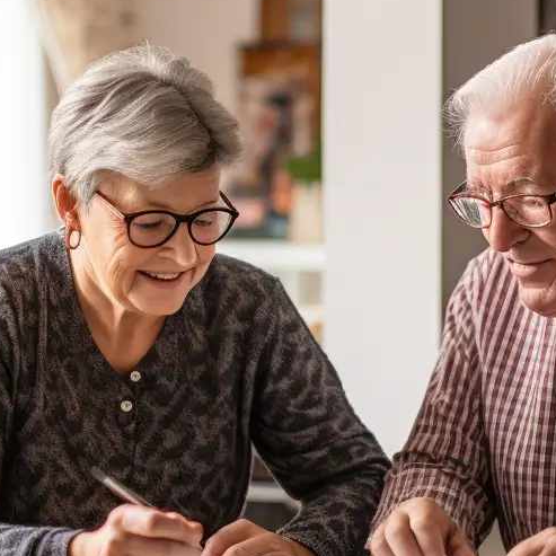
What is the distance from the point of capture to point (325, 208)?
3.13m

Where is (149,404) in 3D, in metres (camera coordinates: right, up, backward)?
(-0.15, -0.15, -2.08)

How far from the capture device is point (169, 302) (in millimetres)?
2046

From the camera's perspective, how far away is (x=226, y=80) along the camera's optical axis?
6.31 meters

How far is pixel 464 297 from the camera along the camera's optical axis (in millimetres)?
2206

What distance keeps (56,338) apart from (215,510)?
0.93ft

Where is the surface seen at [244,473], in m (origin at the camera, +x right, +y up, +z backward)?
(-0.04, -0.24, -2.18)

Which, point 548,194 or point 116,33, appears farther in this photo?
point 116,33

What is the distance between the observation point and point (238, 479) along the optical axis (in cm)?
217

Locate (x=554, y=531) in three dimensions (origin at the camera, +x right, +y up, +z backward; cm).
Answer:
(26, -24, -165)

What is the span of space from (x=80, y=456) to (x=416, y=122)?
3.91 ft

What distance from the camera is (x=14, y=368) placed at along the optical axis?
2.01 m

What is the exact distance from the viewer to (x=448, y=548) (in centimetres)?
179

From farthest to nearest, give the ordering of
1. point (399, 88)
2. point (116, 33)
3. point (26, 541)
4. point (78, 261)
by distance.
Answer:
point (116, 33) → point (399, 88) → point (78, 261) → point (26, 541)

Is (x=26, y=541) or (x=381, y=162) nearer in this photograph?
(x=26, y=541)

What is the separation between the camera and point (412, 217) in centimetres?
301

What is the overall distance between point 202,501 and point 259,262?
3903 mm

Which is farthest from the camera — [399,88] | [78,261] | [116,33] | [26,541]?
[116,33]

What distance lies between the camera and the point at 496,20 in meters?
3.13

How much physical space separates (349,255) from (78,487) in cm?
115

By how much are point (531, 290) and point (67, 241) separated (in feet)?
1.80

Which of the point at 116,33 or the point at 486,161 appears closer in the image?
the point at 486,161

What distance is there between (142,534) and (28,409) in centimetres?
41
